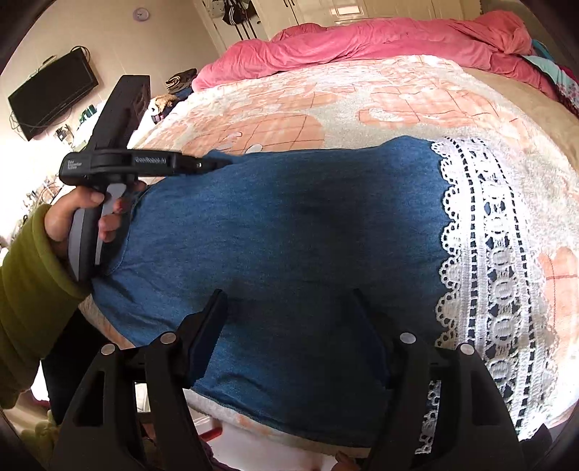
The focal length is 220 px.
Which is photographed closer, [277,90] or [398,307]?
[398,307]

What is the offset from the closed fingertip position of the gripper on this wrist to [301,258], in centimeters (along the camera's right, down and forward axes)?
(0.7, -2.5, 0.2)

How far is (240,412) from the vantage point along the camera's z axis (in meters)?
0.094

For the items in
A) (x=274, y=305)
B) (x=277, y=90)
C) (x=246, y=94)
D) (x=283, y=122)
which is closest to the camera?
(x=274, y=305)

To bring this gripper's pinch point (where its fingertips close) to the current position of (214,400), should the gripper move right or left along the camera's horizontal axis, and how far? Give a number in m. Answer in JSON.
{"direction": "left", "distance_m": 0.046}

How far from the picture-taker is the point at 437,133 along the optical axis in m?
0.171

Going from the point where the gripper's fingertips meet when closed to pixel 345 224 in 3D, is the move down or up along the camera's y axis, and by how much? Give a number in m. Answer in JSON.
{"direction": "up", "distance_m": 0.045}

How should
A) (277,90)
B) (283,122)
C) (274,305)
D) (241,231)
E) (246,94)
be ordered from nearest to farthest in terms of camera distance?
(274,305) < (241,231) < (283,122) < (277,90) < (246,94)

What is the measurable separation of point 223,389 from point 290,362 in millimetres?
45

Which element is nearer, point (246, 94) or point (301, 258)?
point (301, 258)

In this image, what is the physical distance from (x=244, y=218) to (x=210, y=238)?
3.2 cm

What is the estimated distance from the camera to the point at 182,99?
5.438 feet

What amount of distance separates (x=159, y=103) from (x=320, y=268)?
199.5 centimetres

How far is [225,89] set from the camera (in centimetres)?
60.9

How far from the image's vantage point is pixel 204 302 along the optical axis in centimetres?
13.8

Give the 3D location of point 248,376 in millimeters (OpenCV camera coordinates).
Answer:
(-22, 75, 103)

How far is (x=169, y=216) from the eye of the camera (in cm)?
19.8

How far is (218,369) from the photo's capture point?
110 mm

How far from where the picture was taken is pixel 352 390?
0.272 ft

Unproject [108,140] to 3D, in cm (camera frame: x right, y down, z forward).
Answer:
(-16.0, -8.8, 13.5)

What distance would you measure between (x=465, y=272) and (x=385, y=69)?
52.3cm

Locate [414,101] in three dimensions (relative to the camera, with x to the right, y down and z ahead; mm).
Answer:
(178, -193, 231)

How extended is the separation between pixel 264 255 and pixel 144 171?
0.122m

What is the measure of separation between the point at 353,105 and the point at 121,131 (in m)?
0.290

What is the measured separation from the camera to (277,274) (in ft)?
0.430

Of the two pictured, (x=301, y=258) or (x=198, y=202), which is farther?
(x=198, y=202)

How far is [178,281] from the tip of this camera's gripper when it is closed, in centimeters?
8.9
